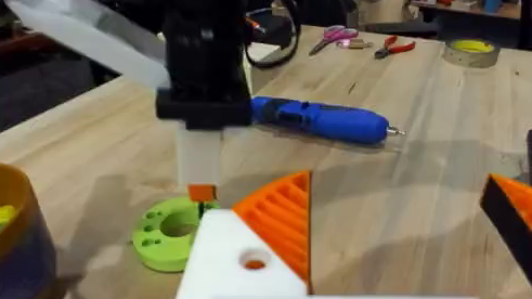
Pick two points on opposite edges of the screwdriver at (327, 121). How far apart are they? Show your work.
True size ≈ 4.3 cm
Opposite edges: (325, 136), (330, 105)
Apparent size = √((330 - 325)² + (136 - 105)²) = 31 px
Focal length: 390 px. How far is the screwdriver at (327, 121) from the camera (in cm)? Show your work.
Distance from the camera = focal length × true size / apparent size = 390 × 4.3 / 31 = 54.1 cm
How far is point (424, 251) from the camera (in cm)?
37.7
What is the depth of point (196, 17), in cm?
25.0
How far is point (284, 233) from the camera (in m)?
0.16
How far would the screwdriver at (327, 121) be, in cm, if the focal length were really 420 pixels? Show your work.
Distance from the camera = focal length × true size / apparent size = 420 × 4.3 / 31 = 58.3 cm
